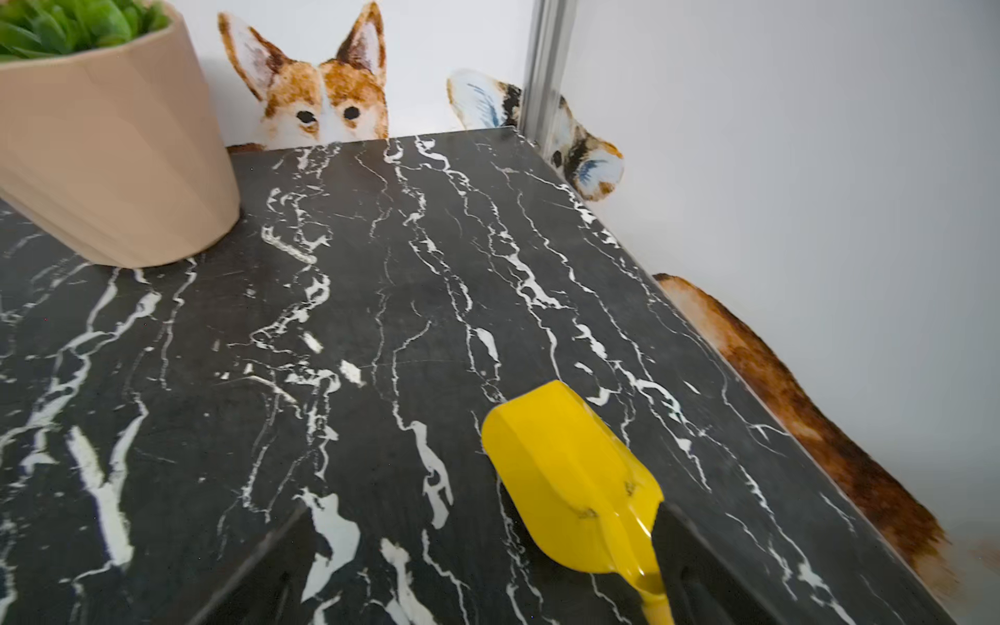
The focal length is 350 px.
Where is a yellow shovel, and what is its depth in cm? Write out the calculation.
Location: (585, 491)
Endpoints: (572, 568), (661, 492)
Apparent span = sqrt((661 - 572)**2 + (568 - 492)**2) = 117 px
Actual span ~ 5.2 cm
Depth = focal length * actual span / apparent span = 350 * 5.2 / 117 = 15.6 cm
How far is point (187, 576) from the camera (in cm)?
14.9
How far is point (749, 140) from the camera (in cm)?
25.4
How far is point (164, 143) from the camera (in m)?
0.199
